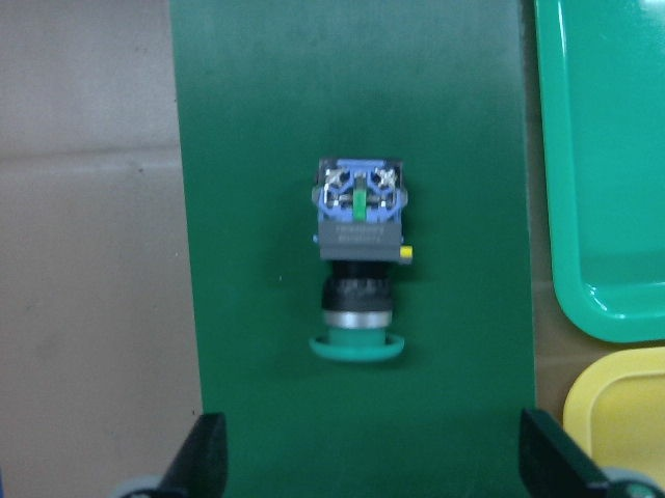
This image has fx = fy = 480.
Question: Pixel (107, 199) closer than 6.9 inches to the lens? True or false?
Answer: False.

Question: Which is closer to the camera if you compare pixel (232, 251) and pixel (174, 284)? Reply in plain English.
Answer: Checking pixel (232, 251) against pixel (174, 284), the one with less depth is pixel (232, 251).

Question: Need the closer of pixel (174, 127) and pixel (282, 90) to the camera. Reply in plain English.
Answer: In the comparison between pixel (174, 127) and pixel (282, 90), the closer to the camera is pixel (282, 90).

